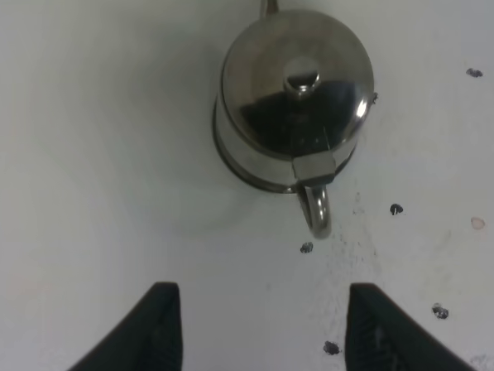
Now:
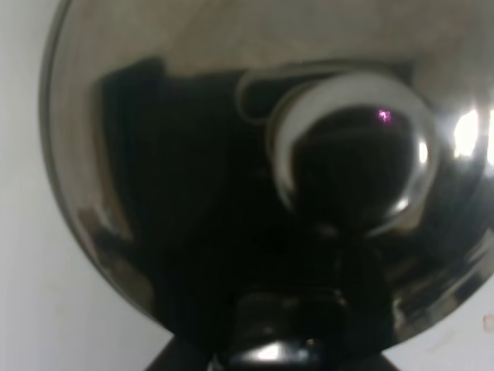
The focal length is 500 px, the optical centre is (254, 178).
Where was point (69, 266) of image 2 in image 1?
[184, 214]
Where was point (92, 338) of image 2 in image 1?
[202, 262]
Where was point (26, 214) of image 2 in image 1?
[154, 183]
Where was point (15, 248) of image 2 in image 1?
[149, 206]
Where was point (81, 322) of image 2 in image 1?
[194, 252]
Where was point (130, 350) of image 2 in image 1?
[228, 268]
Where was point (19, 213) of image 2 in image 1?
[150, 183]
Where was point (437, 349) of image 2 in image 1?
[443, 248]
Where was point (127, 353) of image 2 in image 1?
[226, 270]
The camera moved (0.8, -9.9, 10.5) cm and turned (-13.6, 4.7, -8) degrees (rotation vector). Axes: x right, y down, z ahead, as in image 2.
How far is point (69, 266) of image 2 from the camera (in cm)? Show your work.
Same point in image 1: (184, 214)
Lens distortion: small
Without the rotation = (184, 214) rotated by (13.6, -4.7, 8) degrees = (144, 81)
Parallax in y = 81 − 266 = -185 px
Pixels from centre = 81 − 178 = -97 px
Depth = (focal length × move down − pixels from centre × move ahead) / parallax = (500 × (-9.9) − (-97) × 10.5) / (-185) = (-4950 − (-1018.5)) / (-185) = -3931.5 / (-185) = 21.3 cm
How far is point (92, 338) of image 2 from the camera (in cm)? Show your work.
Same point in image 1: (202, 262)
Lens distortion: small
Without the rotation = (202, 262) rotated by (13.6, -4.7, 8) degrees = (158, 132)
Parallax in y = 132 − 338 = -206 px
Pixels from centre = 132 − 178 = -46 px
Depth = (focal length × move down − pixels from centre × move ahead) / parallax = (500 × (-9.9) − (-46) × 10.5) / (-206) = (-4950 − (-483)) / (-206) = -4467 / (-206) = 21.7 cm
